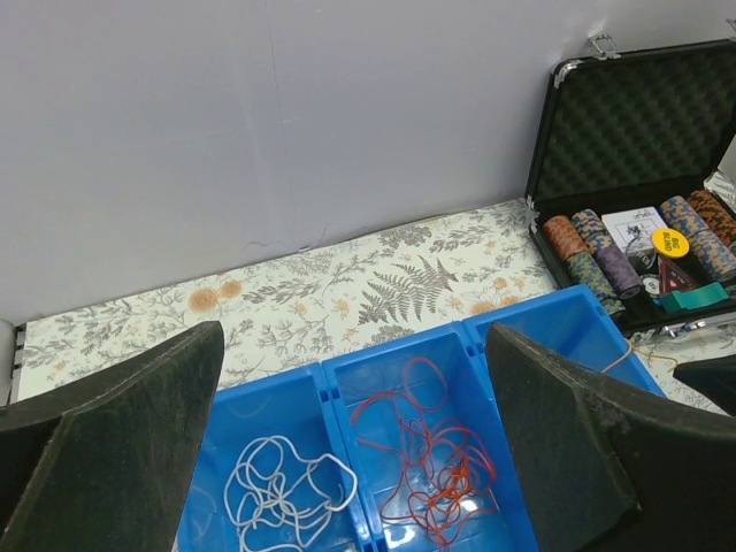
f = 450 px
[request] Out of the surface at 544,125 and the surface at 47,454, which is closer in? Use a full sentence.
[reply] In this photo, of the surface at 544,125 and the surface at 47,454, the one closer to the camera is the surface at 47,454.
[request] What's the distance from my viewpoint to the surface at 508,491? Use a full sentence.
[reply] Along the camera's viewing axis, the surface at 508,491 is 17.0 in out.
[request] please estimate depth for the surface at 616,207
Use a full sentence.
[reply] The camera is separated from the surface at 616,207 by 26.4 in.
[request] 1 in — is the surface at 70,511 closer than that to the camera? Reply YES or NO.
[reply] NO.
[request] Find the depth of the surface at 214,346. Use a full sentence.
[reply] The range from the camera to the surface at 214,346 is 5.6 in.
[request] Guess how far the surface at 178,170 is from the lens. Use a full sentence.
[reply] The estimated depth of the surface at 178,170 from the camera is 19.4 in.
